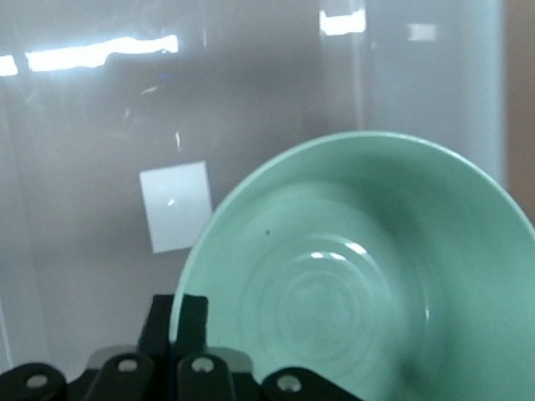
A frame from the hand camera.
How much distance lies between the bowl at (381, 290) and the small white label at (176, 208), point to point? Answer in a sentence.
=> The actual distance between the bowl and the small white label is close to 0.126 m.
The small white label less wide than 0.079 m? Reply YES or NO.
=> YES
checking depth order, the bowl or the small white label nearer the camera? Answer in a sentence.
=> Comparing the bowl and the small white label, the smaller distance from the camera belongs to the bowl.
